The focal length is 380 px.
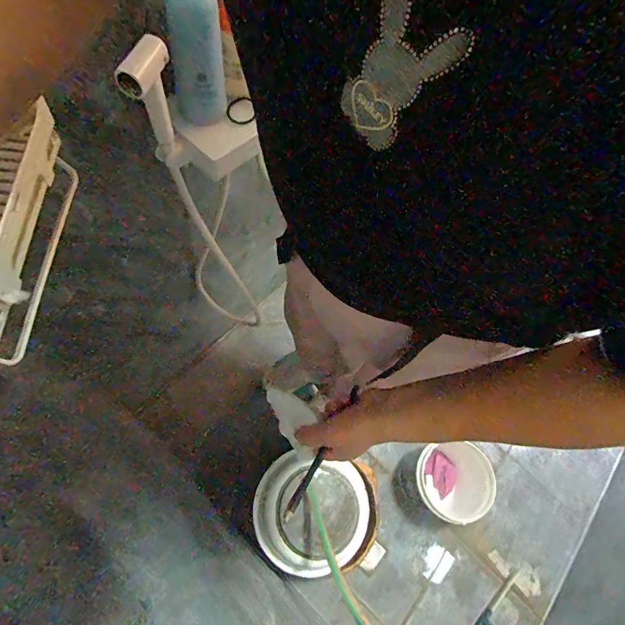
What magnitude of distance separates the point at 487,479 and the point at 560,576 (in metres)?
0.434

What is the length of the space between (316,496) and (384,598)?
644mm

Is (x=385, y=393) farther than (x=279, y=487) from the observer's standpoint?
No

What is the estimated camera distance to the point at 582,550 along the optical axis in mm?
1493

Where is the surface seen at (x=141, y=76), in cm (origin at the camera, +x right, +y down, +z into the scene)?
(-20.3, -28.1, 45.3)

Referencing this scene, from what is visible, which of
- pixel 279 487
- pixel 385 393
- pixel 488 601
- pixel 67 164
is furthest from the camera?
pixel 488 601

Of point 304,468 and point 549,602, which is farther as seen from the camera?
point 549,602

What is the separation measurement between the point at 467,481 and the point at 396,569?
1.426ft

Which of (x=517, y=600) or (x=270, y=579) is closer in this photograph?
(x=270, y=579)

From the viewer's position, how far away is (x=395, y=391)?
0.423m

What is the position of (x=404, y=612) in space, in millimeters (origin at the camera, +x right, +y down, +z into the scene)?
(338, 1101, 1399)

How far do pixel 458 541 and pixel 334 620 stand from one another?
57.6 cm

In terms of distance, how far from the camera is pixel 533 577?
143.8 centimetres

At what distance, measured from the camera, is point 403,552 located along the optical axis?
1.486 meters

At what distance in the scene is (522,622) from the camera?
1.461 metres

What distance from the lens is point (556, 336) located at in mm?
294

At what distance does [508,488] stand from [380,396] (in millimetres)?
1584

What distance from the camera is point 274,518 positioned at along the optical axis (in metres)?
1.094

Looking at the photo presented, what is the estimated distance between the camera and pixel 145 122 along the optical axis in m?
0.532

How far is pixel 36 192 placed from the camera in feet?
1.330

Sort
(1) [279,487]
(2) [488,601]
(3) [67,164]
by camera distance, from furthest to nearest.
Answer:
1. (2) [488,601]
2. (1) [279,487]
3. (3) [67,164]

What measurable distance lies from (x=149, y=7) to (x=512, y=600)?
2.148 meters

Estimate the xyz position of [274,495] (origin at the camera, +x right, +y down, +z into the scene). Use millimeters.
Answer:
(-113, 542, 1131)
